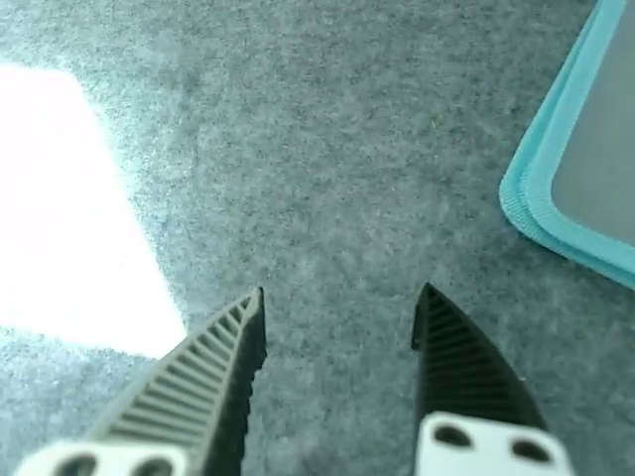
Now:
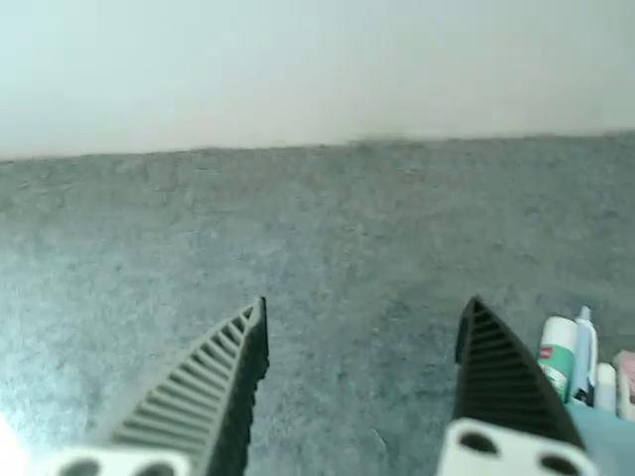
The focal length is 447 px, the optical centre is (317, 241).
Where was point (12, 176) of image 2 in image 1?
out of view
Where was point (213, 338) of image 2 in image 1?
on the gripper
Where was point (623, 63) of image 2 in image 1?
out of view
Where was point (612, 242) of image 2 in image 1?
out of view
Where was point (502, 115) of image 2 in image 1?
out of view
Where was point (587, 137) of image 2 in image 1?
out of view
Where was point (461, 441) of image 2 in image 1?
on the gripper
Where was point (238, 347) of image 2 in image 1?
on the gripper
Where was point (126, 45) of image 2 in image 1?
out of view
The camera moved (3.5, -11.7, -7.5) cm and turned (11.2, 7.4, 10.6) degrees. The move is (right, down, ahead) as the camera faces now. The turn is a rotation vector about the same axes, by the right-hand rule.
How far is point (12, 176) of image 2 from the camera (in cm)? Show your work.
Match in image 1: out of view, so can't triangulate
Depth by eye ≈ 41.1 cm
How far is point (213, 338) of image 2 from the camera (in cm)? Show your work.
Match in image 1: it moves with the camera, so can't triangulate
Depth by eye ≈ 10.7 cm
